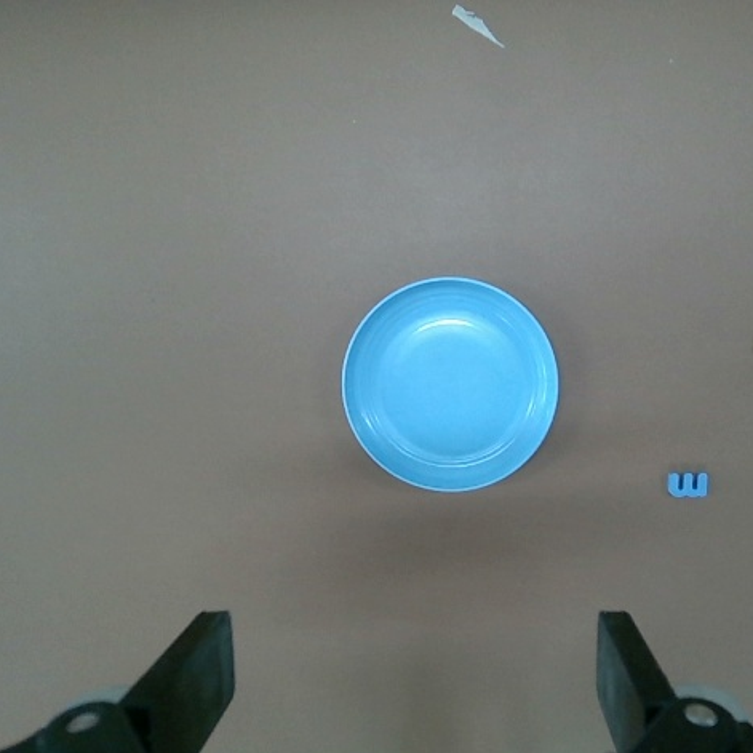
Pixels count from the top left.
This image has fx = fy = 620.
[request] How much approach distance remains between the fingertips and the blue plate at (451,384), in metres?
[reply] Still 0.425 m.
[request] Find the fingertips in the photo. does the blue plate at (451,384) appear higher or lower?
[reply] In the photo, the blue plate at (451,384) appears higher than the fingertips.
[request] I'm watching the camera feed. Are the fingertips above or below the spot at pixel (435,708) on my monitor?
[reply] The fingertips appear above the spot at pixel (435,708) in the camera image.
